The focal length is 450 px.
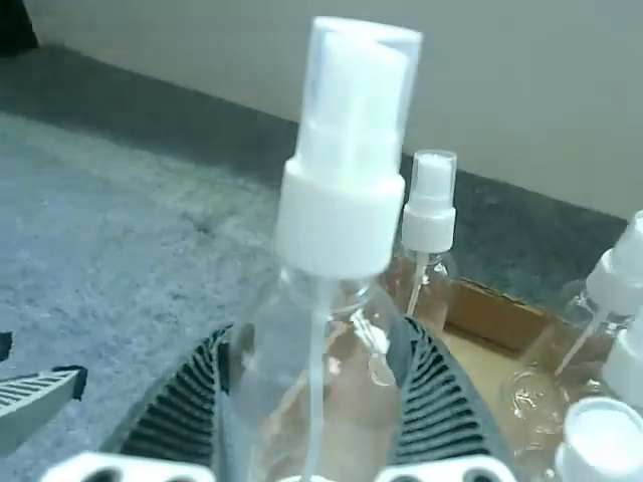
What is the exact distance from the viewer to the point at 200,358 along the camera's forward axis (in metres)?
0.102

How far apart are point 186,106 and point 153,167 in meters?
0.111

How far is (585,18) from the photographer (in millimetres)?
306

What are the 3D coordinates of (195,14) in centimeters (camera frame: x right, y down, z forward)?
(-13.9, -22.9, 45.8)

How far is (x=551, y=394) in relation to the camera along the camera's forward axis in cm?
25.9

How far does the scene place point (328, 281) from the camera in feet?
0.299

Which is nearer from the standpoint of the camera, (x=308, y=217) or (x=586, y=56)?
(x=308, y=217)

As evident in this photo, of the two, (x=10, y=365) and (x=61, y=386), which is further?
(x=10, y=365)

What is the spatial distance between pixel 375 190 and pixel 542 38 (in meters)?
0.312

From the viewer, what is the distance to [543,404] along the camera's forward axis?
257mm

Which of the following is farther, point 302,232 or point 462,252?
point 462,252

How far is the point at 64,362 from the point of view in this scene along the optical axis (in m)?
0.274

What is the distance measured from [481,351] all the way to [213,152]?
300 mm

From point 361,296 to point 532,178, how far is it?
1.144 ft

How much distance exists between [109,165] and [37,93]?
0.605ft

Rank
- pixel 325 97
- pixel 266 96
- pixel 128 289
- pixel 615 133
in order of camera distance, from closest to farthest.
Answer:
pixel 325 97 → pixel 128 289 → pixel 615 133 → pixel 266 96

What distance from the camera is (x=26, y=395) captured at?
0.146 m

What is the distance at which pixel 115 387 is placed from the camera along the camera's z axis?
263mm

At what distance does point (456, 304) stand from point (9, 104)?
51.4 cm

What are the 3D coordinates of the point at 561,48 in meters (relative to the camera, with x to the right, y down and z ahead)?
(0.162, -0.138, 0.324)

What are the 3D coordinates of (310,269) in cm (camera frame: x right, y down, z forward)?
(-0.4, 0.6, 9.0)

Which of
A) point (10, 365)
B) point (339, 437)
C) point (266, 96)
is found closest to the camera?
point (339, 437)

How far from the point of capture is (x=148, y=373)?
270 millimetres
